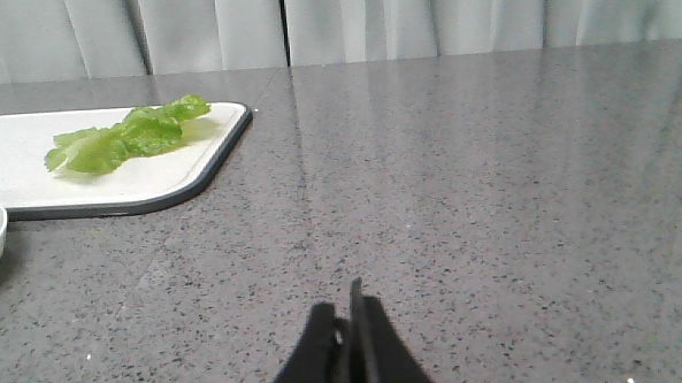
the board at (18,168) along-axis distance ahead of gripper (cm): 34.5
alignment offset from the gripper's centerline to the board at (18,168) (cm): left: 26.6 and down: 7.8
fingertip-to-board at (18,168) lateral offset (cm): left: 26.6
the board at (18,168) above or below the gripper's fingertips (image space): above
